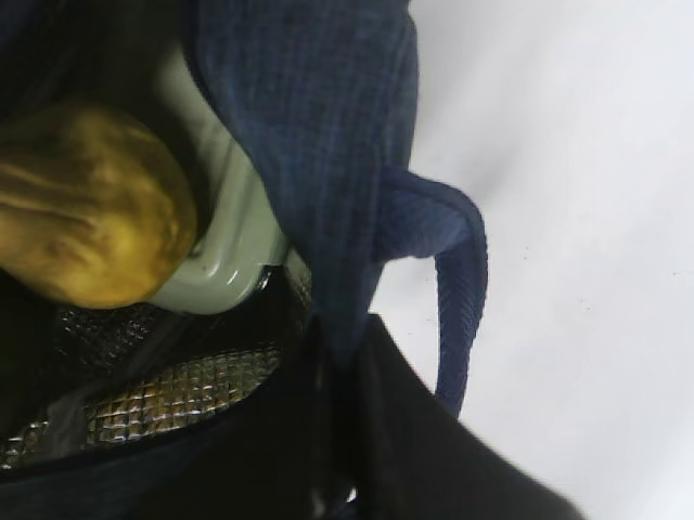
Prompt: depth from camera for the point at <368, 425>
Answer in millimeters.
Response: 77 millimetres

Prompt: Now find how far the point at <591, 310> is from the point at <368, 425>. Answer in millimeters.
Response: 282 millimetres

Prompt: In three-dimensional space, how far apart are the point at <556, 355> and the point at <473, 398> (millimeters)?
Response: 56 millimetres

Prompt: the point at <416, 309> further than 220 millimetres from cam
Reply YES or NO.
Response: YES

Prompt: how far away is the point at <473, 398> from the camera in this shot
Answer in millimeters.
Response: 318 millimetres

